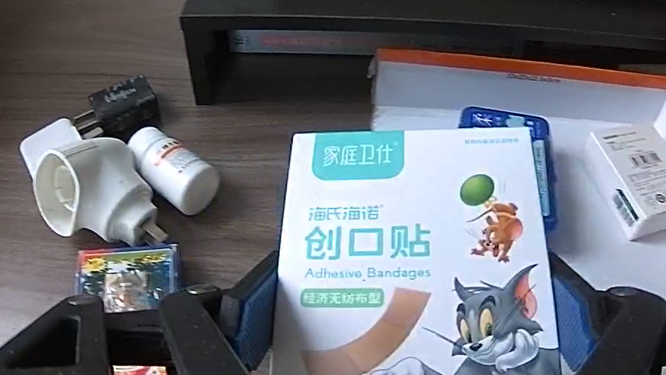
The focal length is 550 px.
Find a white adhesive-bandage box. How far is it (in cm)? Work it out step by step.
Location: (417, 262)
Opposite edges: (279, 262), (551, 281)
Size in pixels = √((551 − 279)² + (281 − 262)²) = 273 px
Physical size ≈ 6.6 cm
Distance from the camera = focal length × physical size / size in pixels = 550 × 6.6 / 273 = 13.3 cm
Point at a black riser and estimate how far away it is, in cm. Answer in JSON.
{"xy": [475, 27], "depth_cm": 34.9}
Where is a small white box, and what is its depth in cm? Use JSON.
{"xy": [649, 184], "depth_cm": 33.0}
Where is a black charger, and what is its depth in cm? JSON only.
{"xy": [123, 99], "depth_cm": 33.3}
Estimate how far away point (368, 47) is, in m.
0.412
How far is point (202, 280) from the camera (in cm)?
27.7
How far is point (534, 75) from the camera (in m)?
0.375
